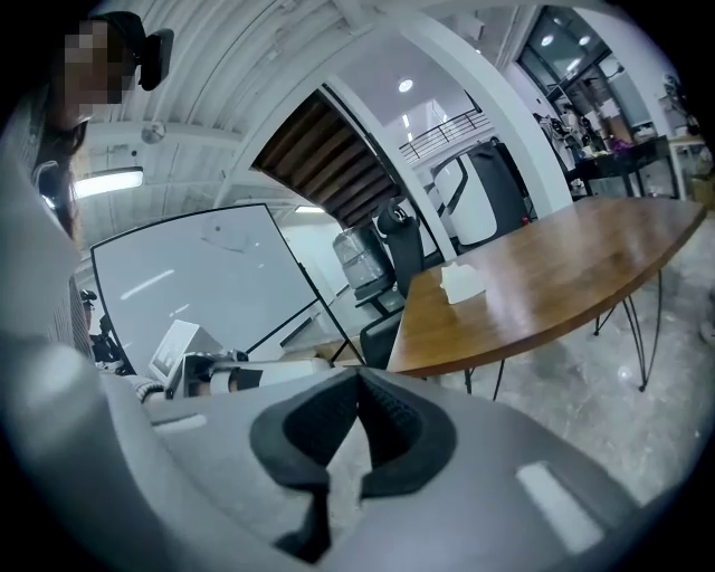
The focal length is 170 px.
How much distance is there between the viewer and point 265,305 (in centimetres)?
90.7

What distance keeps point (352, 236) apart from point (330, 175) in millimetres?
983

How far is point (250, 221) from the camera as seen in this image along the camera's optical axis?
95.0 centimetres

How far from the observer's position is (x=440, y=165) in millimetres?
1301

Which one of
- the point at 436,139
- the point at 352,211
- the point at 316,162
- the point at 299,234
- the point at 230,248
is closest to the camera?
the point at 230,248

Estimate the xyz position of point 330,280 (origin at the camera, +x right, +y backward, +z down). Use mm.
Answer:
(-752, -4344, -91)

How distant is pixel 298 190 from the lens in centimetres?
235.9

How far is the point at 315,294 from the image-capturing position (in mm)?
1278

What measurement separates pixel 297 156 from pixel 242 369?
8.548 feet

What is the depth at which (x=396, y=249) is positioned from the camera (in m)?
1.109

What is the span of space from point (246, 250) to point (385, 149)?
50.37 inches

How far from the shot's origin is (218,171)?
5.092 feet

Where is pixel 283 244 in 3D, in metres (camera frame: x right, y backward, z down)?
(-0.553, -1.154, -0.295)

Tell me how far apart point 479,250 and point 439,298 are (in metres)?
0.363

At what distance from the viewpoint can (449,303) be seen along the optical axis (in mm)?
409

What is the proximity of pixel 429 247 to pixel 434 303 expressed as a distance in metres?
1.762

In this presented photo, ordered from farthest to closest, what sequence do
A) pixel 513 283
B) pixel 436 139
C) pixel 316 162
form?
pixel 436 139 → pixel 316 162 → pixel 513 283

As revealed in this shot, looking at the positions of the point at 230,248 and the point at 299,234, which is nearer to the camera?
the point at 230,248

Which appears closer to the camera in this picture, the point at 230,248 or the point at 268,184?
the point at 230,248

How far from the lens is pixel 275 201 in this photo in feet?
8.924

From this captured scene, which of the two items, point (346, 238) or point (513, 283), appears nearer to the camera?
point (513, 283)

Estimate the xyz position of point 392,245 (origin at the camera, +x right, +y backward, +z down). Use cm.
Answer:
(23.3, -113.9, -27.2)

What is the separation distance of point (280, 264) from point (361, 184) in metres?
2.176
